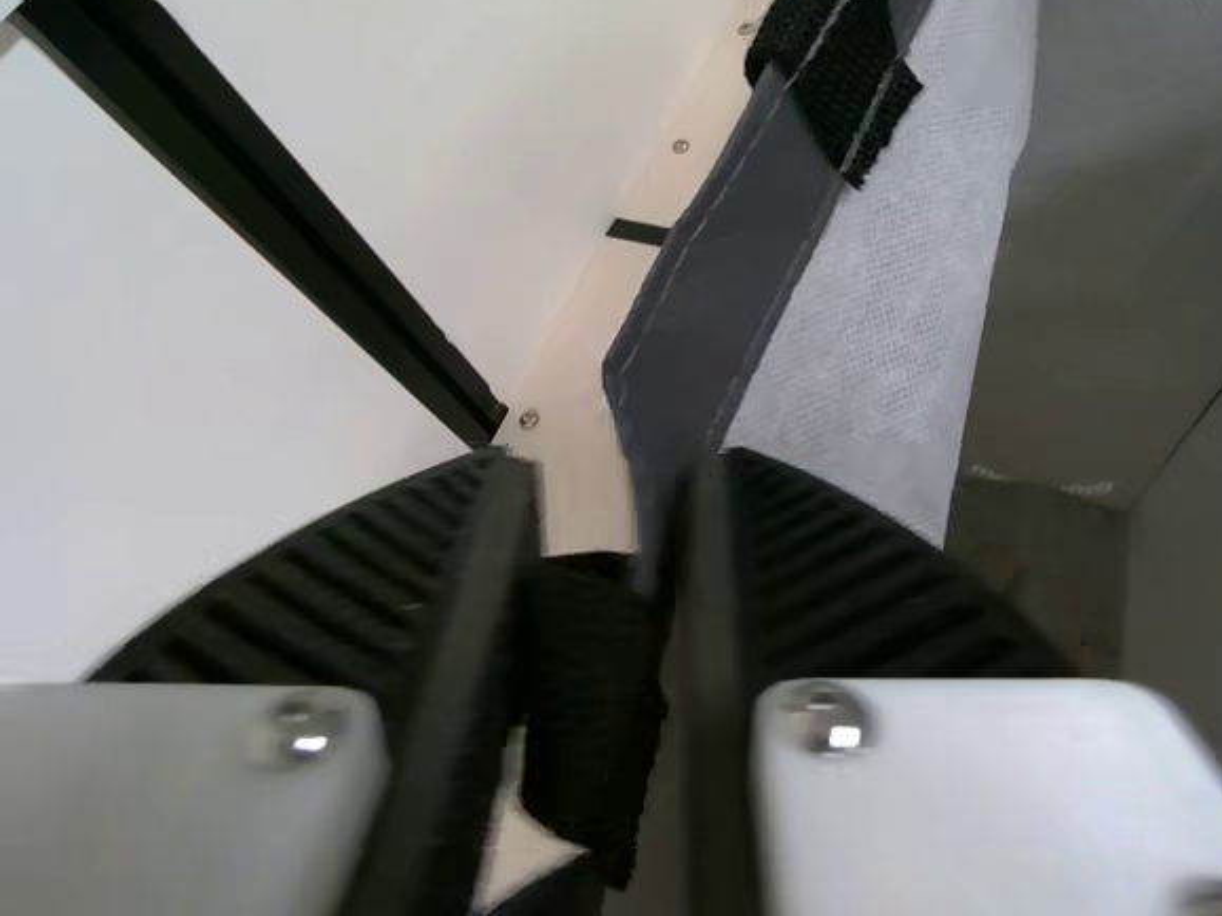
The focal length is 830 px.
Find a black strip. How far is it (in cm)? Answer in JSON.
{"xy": [106, 30], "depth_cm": 28.6}
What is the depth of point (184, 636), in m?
0.081
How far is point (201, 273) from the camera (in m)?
0.343
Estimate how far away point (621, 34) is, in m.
0.574
